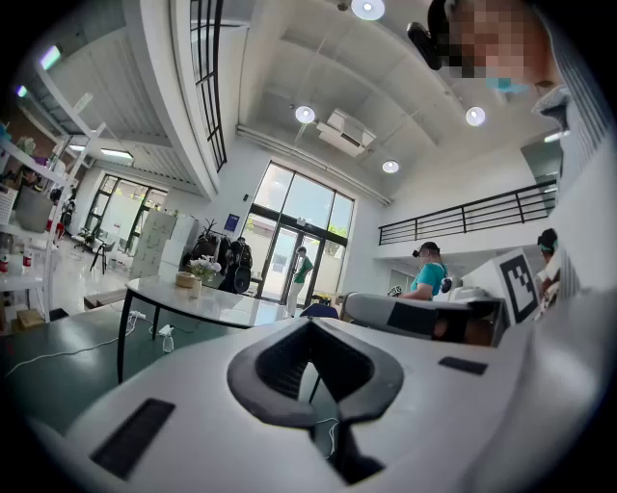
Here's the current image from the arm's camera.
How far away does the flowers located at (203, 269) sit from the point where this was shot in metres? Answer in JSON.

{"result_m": 0.87}

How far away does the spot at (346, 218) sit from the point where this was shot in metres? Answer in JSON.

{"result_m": 5.52}

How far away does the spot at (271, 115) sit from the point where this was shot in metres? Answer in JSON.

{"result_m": 3.94}

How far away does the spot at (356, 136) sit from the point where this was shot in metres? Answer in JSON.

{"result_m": 3.29}

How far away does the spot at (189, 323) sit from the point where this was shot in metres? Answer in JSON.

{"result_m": 1.63}

